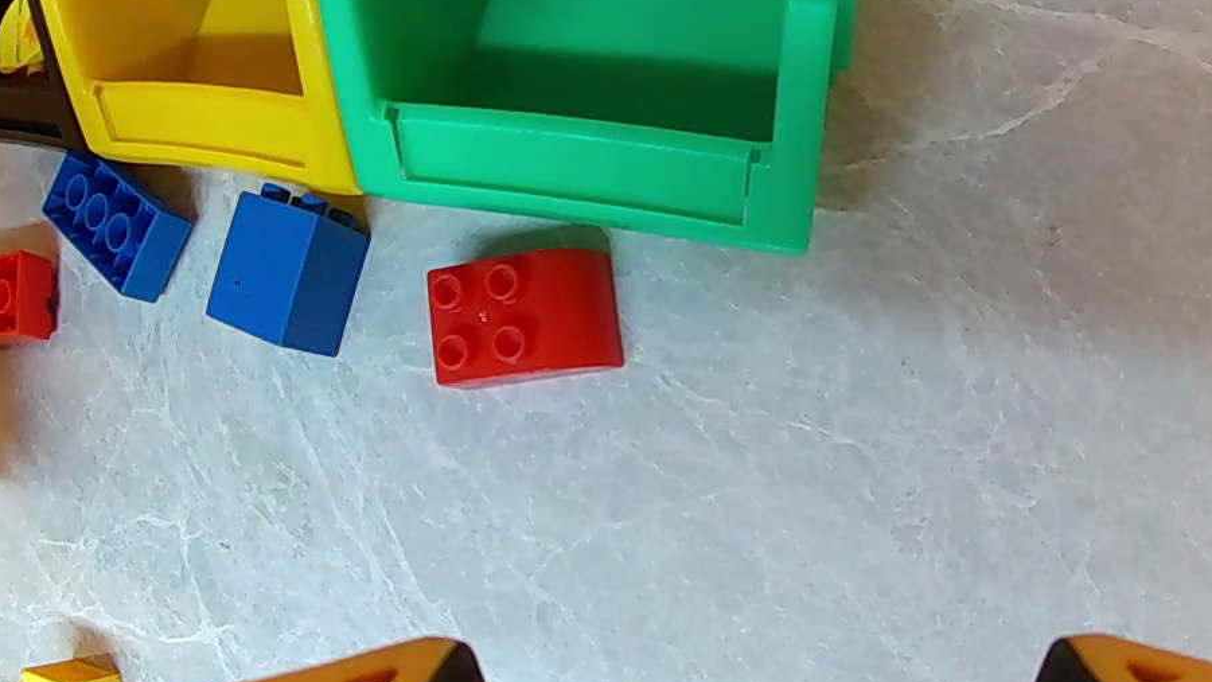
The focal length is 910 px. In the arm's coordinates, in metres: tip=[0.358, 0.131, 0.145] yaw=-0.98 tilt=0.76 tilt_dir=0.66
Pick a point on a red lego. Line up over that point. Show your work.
Red lego: pixel (534, 314)
Spot straight below the gripper: (783, 547)
Gap right in the picture ≈ -0.062 m
Gap up in the picture ≈ 0.060 m
Picture right, in the arm's axes = (cos(yaw), sin(yaw)) = (cos(-0.98), sin(-0.98)) = (0.557, -0.830)
Picture up, in the arm's axes = (-sin(yaw), cos(yaw)) = (0.830, 0.557)
Move = gap right · picture right + gap up · picture up = -0.062 · (0.557, -0.830) + 0.060 · (0.830, 0.557) = (0.015, 0.085) m
Goal = tip + move = (0.358, 0.131) + (0.015, 0.085) = (0.373, 0.216) m
Length of the move = √(0.015² + 0.085²) = 0.086 m
Lined up to begin with (within 0.02 m)? 0.086 ≥ 0.02, so no
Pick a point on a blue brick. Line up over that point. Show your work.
Blue brick: pixel (289, 271)
Spot straight below the gripper: (783, 547)
Gap right in the picture ≈ -0.132 m
Gap up in the picture ≈ 0.069 m
Picture right, in the arm's axes = (cos(yaw), sin(yaw)) = (cos(-0.98), sin(-0.98)) = (0.557, -0.830)
Picture up, in the arm's axes = (-sin(yaw), cos(yaw)) = (0.830, 0.557)
Move = gap right · picture right + gap up · picture up = -0.132 · (0.557, -0.830) + 0.069 · (0.830, 0.557) = (-0.016, 0.148) m
Goal = tip + move = (0.358, 0.131) + (-0.016, 0.148) = (0.342, 0.279) m
Length of the move = √((-0.016)² + 0.148²) = 0.149 m
Lined up to begin with (within 0.02 m)? 0.149 ≥ 0.02, so no
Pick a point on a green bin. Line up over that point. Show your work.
Green bin: pixel (624, 78)
Spot straight below the gripper: (783, 547)
Gap right in the picture ≈ -0.042 m
Gap up in the picture ≈ 0.129 m
Picture right, in the arm's axes = (cos(yaw), sin(yaw)) = (cos(-0.98), sin(-0.98)) = (0.557, -0.830)
Picture up, in the arm's axes = (-sin(yaw), cos(yaw)) = (0.830, 0.557)
Move = gap right · picture right + gap up · picture up = -0.042 · (0.557, -0.830) + 0.129 · (0.830, 0.557) = (0.084, 0.107) m
Goal = tip + move = (0.358, 0.131) + (0.084, 0.107) = (0.442, 0.238) m
Length of the move = √(0.084² + 0.107²) = 0.136 m
Lined up to begin with (within 0.02 m)? 0.136 ≥ 0.02, so no
